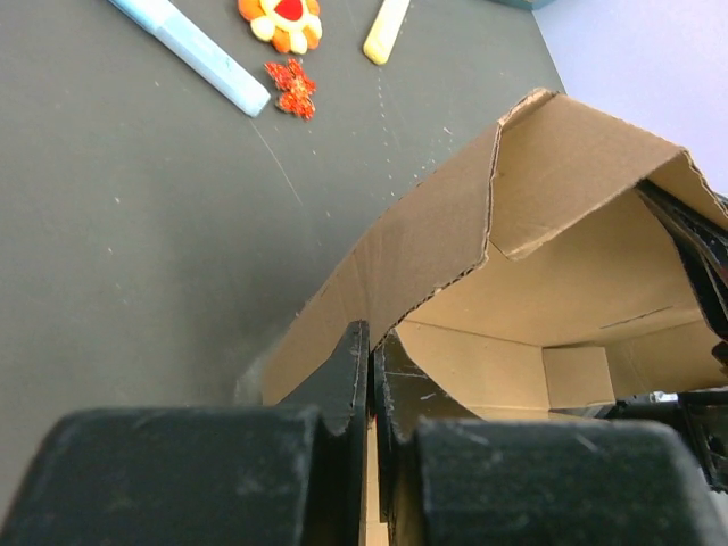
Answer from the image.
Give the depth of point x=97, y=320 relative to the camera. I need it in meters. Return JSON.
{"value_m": 0.21}
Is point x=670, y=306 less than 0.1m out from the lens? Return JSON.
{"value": false}
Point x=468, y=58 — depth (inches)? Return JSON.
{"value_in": 20}
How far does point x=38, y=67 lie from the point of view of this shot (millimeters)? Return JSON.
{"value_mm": 224}
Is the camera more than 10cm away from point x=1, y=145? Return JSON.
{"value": true}
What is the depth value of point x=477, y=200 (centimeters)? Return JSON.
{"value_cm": 11}
